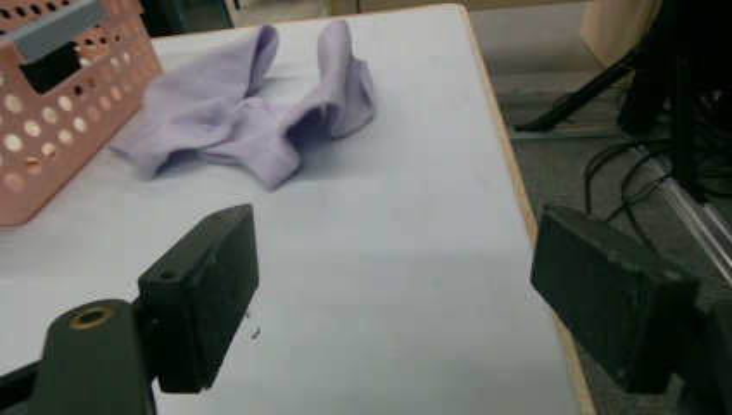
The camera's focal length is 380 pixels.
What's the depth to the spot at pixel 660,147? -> The spot at pixel 660,147 has a depth from the camera of 1135 millimeters.
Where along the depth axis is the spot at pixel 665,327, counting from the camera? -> The photo places the spot at pixel 665,327 at a depth of 64 millimeters.
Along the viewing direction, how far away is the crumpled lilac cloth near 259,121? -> The camera sees the crumpled lilac cloth near 259,121 at a depth of 246 millimeters.
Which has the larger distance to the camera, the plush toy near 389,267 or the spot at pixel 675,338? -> I can't tell, because I don't see any plush toy.
